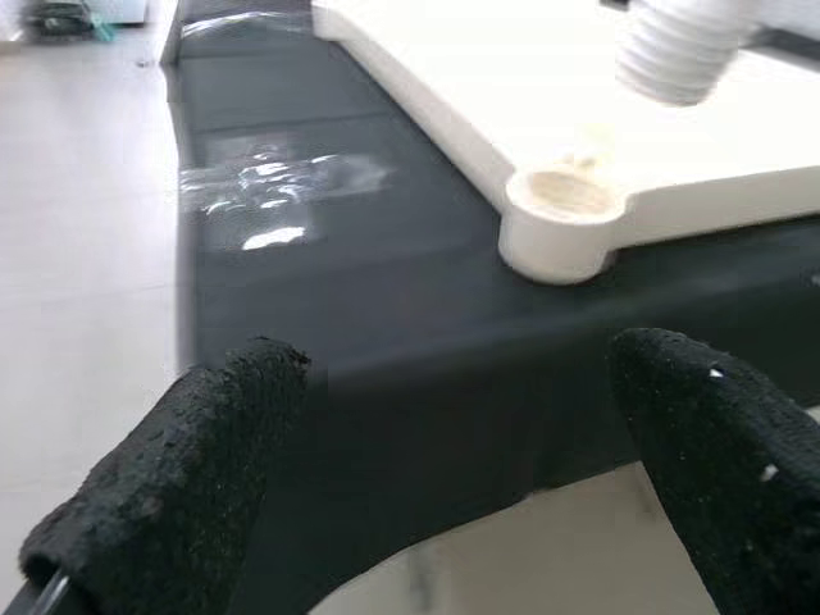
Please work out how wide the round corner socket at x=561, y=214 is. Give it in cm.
5.6
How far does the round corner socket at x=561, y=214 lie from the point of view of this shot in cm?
24.9
